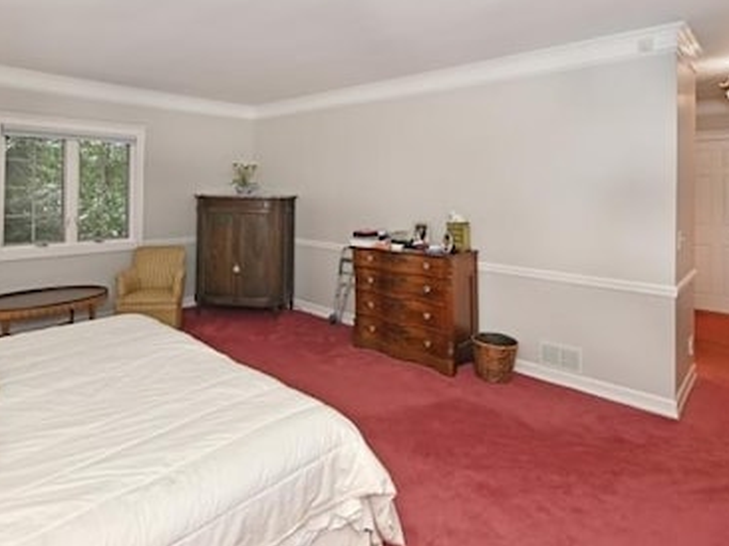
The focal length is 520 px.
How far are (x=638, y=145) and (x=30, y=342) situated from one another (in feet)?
12.3

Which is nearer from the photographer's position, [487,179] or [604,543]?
[604,543]

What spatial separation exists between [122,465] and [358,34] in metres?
2.99

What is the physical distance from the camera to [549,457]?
114 inches

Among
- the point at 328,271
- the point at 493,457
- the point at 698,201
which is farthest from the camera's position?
the point at 698,201

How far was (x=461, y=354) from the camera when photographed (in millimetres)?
4147

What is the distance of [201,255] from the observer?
17.6ft

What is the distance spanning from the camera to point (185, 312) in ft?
17.7

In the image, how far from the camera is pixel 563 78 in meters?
3.86

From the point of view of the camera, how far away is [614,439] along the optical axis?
10.4ft

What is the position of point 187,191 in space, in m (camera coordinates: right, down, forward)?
(-1.98, -0.90, 5.52)

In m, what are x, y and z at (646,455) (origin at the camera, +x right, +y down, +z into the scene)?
(1.46, 0.97, 3.00)

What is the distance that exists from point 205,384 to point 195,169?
13.5 ft

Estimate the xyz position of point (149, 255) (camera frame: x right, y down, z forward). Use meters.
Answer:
(-2.12, -0.17, 4.84)

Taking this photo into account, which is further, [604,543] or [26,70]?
[26,70]

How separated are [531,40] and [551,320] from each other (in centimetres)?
196

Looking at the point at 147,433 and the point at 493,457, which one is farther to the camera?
the point at 493,457

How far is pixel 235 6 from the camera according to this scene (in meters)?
2.83

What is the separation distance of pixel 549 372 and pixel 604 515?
1.72 metres

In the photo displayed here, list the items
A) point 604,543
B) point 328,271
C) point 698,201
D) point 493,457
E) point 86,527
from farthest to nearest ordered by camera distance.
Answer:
point 698,201 → point 328,271 → point 493,457 → point 604,543 → point 86,527

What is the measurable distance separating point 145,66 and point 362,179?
2.19m

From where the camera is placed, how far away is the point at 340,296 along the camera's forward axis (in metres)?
5.40

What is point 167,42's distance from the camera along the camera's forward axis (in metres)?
3.44
